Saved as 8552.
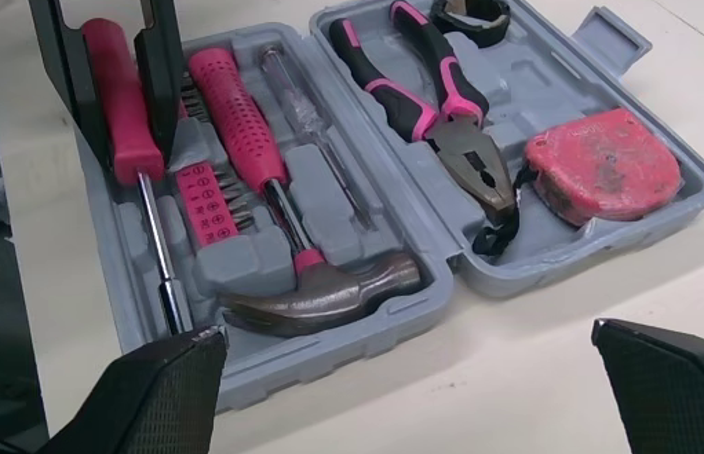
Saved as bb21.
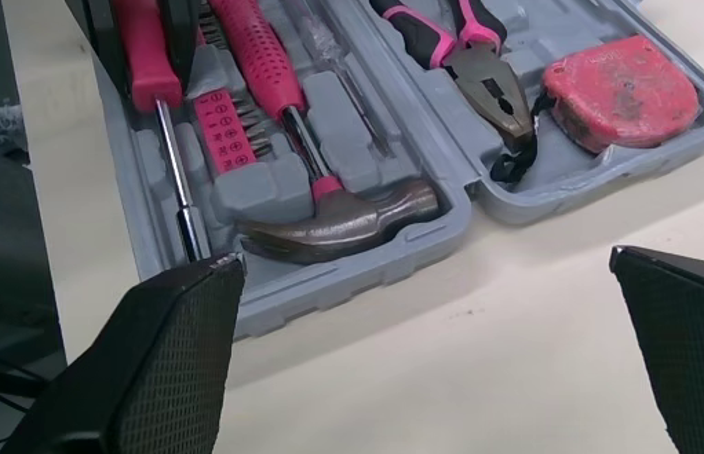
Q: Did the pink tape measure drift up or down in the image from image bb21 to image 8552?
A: down
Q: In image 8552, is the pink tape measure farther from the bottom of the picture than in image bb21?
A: no
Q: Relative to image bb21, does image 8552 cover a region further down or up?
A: up
